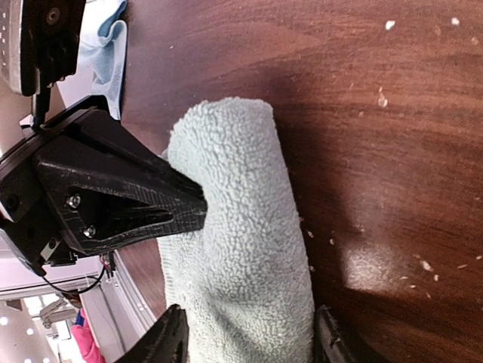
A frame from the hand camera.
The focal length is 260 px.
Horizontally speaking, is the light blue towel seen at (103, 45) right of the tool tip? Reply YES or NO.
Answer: NO
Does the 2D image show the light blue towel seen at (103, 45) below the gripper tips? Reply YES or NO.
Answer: NO
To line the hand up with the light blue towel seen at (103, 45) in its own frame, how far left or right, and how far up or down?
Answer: left 8.5 inches and up 5.8 inches
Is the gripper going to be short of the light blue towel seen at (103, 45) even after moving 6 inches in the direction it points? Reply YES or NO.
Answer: YES
